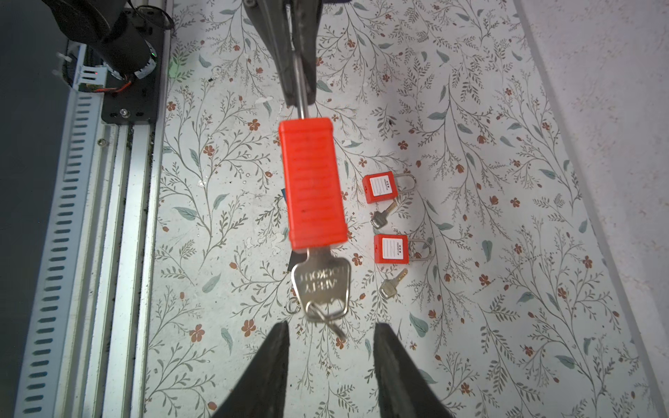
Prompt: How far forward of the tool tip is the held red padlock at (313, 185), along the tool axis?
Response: 1.9 cm

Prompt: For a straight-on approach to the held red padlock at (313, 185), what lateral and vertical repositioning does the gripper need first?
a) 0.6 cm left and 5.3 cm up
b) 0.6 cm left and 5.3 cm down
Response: a)

